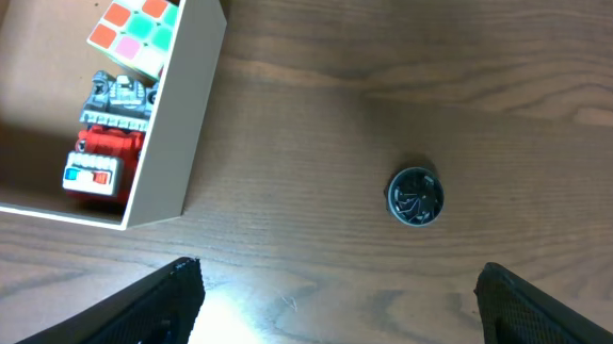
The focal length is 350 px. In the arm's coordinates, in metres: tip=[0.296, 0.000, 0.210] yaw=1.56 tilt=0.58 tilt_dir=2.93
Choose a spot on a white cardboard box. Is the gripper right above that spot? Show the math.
White cardboard box: at (51, 11)
Going straight down, the gripper lands at: (304, 235)
Gap right in the picture ~ -0.225 m
Gap up in the picture ~ 0.192 m
Picture right, in the arm's axes = (cos(yaw), sin(yaw)) = (cos(1.56), sin(1.56)) = (0.011, 1.000)
Picture up, in the arm's axes = (-sin(yaw), cos(yaw)) = (-1.000, 0.011)
Move = gap right * picture right + gap up * picture up = -0.225 * (0.011, 1.000) + 0.192 * (-1.000, 0.011) = (-0.194, -0.223) m
Target = tip + move = (0.296, 0.000) + (-0.194, -0.223) = (0.102, -0.223) m
Length of the move = sqrt((-0.194)**2 + (-0.223)**2) = 0.296 m
Lined up (within 0.02 m)? 0.296 >= 0.02, so no
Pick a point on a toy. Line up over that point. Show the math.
Toy: at (131, 35)
Going straight down, the gripper lands at: (304, 235)
Gap right in the picture ~ -0.133 m
Gap up in the picture ~ 0.148 m
Picture right, in the arm's axes = (cos(yaw), sin(yaw)) = (cos(1.56), sin(1.56)) = (0.011, 1.000)
Picture up, in the arm's axes = (-sin(yaw), cos(yaw)) = (-1.000, 0.011)
Move = gap right * picture right + gap up * picture up = -0.133 * (0.011, 1.000) + 0.148 * (-1.000, 0.011) = (-0.149, -0.131) m
Target = tip + move = (0.296, 0.000) + (-0.149, -0.131) = (0.147, -0.131) m
Length of the move = sqrt((-0.149)**2 + (-0.131)**2) = 0.198 m
Lined up already (within 0.02 m)? 0.198 >= 0.02, so no
